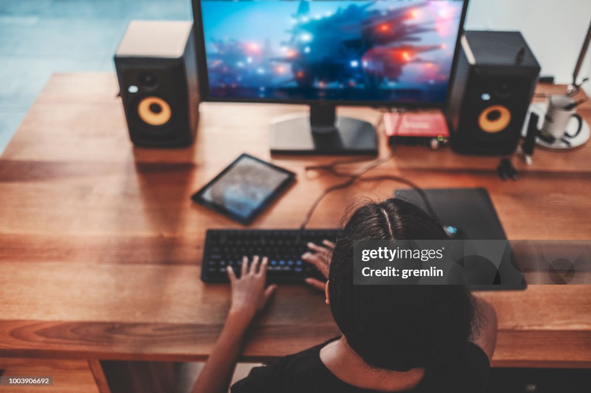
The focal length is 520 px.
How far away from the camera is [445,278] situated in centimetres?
71

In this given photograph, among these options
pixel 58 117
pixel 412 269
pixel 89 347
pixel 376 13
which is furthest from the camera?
pixel 58 117

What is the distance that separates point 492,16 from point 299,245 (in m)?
1.87

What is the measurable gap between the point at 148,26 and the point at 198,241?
62 centimetres

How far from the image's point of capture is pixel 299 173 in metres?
1.34

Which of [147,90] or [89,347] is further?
[147,90]

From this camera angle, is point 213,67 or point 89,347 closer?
point 89,347

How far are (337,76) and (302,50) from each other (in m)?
0.11

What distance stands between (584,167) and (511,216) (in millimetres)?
297

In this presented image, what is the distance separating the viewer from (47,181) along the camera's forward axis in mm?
1297

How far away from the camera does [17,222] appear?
119 cm

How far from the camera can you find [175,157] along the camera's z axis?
1388 mm

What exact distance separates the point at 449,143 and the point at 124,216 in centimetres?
86

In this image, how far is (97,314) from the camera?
3.34 feet

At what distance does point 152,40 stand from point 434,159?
79 centimetres

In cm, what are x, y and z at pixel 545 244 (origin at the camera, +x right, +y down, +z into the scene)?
(55, 10, 115)

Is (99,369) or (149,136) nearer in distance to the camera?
(99,369)

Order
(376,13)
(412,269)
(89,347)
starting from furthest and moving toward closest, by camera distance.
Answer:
(376,13), (89,347), (412,269)

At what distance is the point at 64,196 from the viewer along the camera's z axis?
1262 millimetres

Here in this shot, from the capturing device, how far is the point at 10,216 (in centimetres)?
120

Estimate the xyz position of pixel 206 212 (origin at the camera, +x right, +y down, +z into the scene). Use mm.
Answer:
(-210, 38, 1237)

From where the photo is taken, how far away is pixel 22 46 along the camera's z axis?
3.29 metres

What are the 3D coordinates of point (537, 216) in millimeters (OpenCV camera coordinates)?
(562, 48, 1214)
